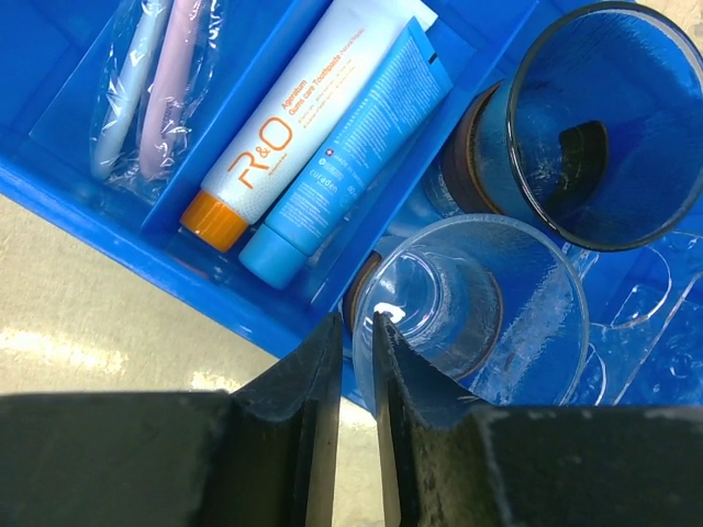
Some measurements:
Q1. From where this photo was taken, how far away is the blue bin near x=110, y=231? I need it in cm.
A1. 14.3

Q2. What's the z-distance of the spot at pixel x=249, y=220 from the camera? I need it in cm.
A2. 20.6

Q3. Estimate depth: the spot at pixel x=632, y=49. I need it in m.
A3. 0.157

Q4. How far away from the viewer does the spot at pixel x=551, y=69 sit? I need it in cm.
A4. 17.3

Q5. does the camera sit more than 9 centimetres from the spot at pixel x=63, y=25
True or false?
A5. true

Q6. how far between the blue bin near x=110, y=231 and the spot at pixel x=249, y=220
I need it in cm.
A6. 7.1

